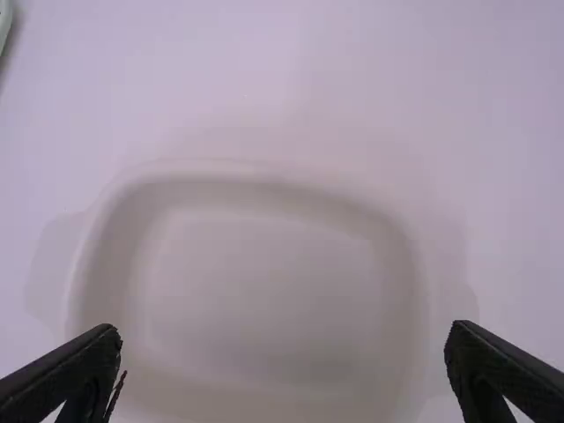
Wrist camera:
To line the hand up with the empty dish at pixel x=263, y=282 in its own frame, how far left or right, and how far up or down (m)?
Go 0.013 meters left and 0.060 meters down.
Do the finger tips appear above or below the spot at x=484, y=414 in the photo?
In the photo, the finger tips are above the spot at x=484, y=414.
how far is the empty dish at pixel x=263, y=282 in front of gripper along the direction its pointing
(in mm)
Around 107 millimeters to go.
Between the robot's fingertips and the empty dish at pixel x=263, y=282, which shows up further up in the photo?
The empty dish at pixel x=263, y=282 is further up in the photo.
